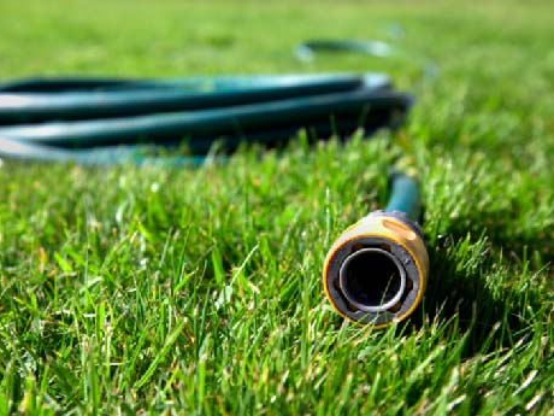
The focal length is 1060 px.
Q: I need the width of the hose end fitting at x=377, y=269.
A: 0.033m
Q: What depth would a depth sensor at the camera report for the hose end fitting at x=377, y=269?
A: 0.365m
